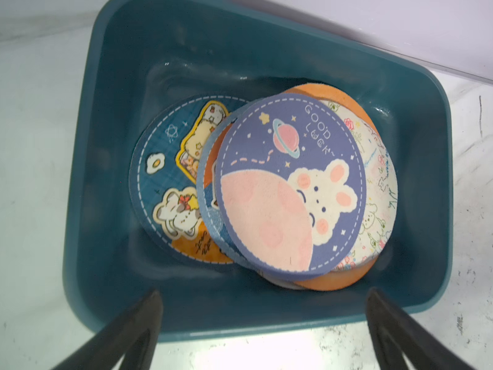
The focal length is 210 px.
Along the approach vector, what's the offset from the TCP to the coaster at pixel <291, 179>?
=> Roughly 12.7 centimetres
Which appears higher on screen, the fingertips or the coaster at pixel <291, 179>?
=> The coaster at pixel <291, 179>
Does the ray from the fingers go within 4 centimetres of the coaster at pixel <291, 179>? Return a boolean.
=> True
